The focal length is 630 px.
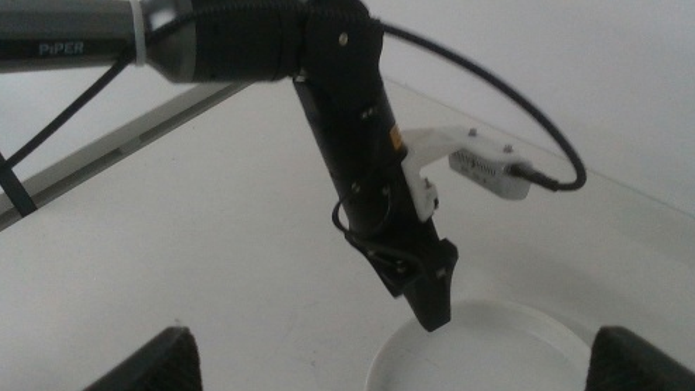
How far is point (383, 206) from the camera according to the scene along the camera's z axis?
0.412 m

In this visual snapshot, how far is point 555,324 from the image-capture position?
1.735 ft

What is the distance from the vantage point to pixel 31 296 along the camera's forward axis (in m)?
0.613

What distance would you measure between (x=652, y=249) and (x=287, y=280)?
0.344 metres

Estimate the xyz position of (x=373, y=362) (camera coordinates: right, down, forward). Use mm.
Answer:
(21, 134, 507)

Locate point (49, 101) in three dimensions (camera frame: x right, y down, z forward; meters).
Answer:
(-0.401, -0.126, 0.866)

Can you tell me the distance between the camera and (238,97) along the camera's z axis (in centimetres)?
84.7

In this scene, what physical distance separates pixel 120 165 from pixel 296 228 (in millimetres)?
253

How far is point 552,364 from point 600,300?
89 millimetres

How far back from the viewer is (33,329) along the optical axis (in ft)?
1.912

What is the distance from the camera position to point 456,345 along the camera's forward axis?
53.0cm

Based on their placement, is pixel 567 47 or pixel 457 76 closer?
pixel 567 47

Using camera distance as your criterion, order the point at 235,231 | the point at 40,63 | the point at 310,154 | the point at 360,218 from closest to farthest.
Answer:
1. the point at 40,63
2. the point at 360,218
3. the point at 235,231
4. the point at 310,154

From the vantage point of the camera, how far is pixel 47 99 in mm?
873

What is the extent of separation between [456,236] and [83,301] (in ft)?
1.194

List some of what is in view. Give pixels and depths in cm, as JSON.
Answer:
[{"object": "bowl", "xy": [501, 390], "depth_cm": 49.7}]

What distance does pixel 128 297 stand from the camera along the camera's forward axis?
0.602m

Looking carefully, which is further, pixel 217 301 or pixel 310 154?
pixel 310 154
